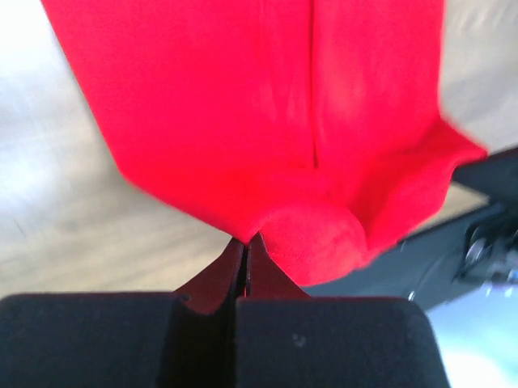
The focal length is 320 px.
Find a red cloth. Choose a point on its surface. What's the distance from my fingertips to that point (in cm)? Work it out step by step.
Where the fingertips would meet: pixel (247, 237), depth ≈ 14.9 cm
Red cloth: pixel (283, 120), depth ≈ 20.6 cm
Ahead = object depth - fingertip depth = 20.6 - 14.9 = 5.7 cm
Right of the fingertips ≈ 2.1 cm
Down from the fingertips ≈ -6.9 cm
Straight-line distance = √(ahead² + right² + down²) = √(5.7² + 2.1² + (-6.9)²) = 9.2 cm
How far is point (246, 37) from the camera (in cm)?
18.0
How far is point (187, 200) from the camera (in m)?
0.177
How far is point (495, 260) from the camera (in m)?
0.403
